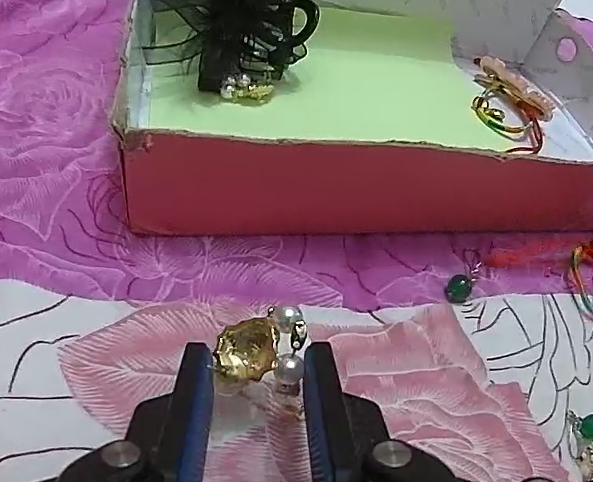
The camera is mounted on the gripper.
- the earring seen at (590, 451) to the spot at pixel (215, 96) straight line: 22 cm
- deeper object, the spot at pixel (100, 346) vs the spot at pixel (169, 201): the spot at pixel (169, 201)
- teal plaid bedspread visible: no
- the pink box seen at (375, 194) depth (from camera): 17 cm
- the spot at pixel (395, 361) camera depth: 16 cm
